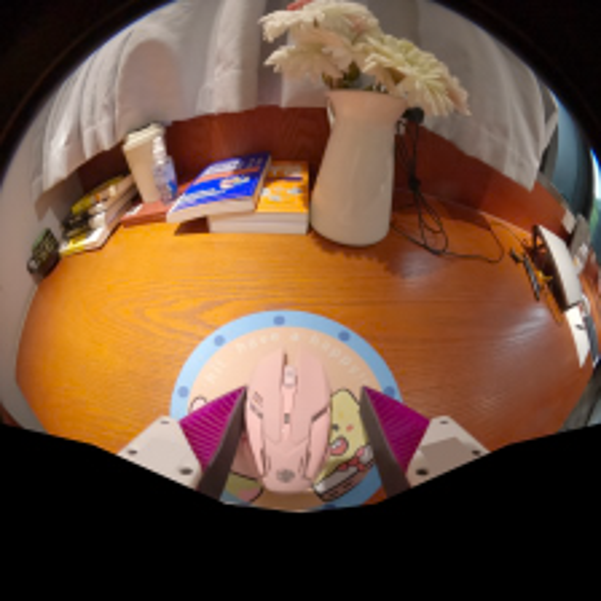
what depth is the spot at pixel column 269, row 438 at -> 13.8 centimetres
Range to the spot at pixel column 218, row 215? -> 31.3 centimetres
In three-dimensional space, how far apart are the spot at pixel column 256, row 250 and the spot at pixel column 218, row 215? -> 8.0 centimetres
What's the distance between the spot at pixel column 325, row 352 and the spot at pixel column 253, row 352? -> 7.1 centimetres
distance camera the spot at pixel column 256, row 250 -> 31.5 centimetres
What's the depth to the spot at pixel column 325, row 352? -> 22.4 centimetres
